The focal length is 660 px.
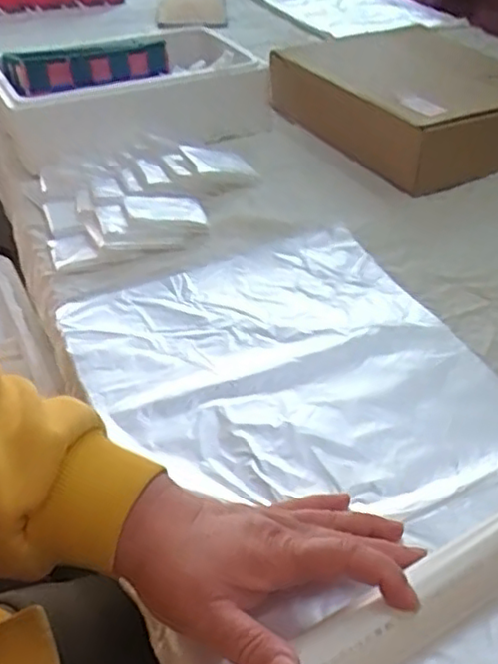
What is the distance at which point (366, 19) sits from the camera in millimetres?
1316

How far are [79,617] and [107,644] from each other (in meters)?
0.028

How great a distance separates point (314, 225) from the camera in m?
0.706

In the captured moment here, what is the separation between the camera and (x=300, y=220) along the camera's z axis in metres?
0.710

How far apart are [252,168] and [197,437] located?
16.53 inches

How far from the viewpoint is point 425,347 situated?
1.791 feet

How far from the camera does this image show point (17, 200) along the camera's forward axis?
0.801m

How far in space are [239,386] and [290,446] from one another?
0.075m

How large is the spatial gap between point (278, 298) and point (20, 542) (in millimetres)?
343

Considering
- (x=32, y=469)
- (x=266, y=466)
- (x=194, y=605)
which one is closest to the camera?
(x=194, y=605)

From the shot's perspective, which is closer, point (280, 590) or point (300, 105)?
point (280, 590)

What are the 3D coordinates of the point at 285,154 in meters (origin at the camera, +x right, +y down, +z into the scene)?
(0.048, -0.221, 0.849)

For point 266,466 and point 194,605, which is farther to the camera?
point 266,466

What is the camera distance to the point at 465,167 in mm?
976

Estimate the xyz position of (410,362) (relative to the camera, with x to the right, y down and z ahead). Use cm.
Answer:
(13.5, 2.5, 53.8)

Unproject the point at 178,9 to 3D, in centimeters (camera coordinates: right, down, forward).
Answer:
(-13.4, -63.1, 139.0)

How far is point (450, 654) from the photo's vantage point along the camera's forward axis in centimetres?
34.7

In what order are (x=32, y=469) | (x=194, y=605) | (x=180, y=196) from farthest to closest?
(x=180, y=196)
(x=32, y=469)
(x=194, y=605)

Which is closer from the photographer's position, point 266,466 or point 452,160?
point 266,466

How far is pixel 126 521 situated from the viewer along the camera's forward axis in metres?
0.354

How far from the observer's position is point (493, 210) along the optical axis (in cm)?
74.6

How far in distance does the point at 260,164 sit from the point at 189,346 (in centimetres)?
33.4

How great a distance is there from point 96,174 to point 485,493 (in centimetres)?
56.0
